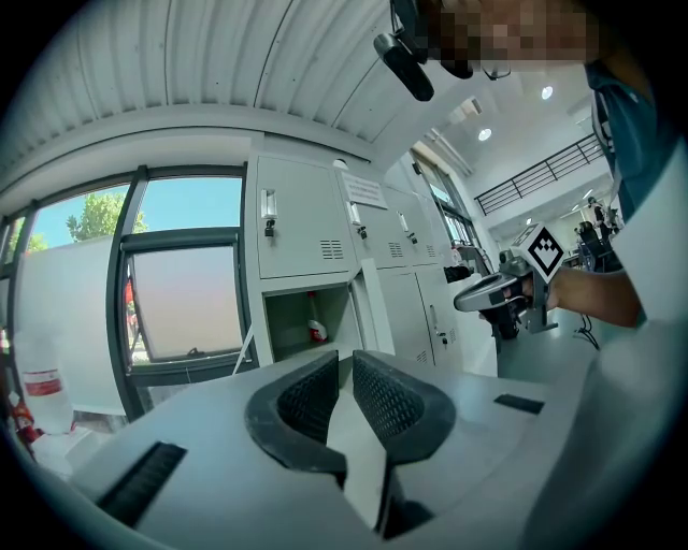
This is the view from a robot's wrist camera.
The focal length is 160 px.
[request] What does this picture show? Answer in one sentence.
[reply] A fisheye view over a black-jawed gripper shows an open compartment in a bank of pale lockers, with windows on the left and a person holding a device on the right.
[request] Looking at this photo, what's the depth of the bottle at x=316, y=328 in cm? A rough figure will do. Answer in JSON.
[reply] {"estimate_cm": 67}
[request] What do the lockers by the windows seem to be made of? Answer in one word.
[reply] Metal
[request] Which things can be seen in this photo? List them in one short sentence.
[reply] Lockers, windows, a spray bottle, gripper jaws, a person, a handheld device with a black-and-white marker, a railing and ceiling lights are in view.
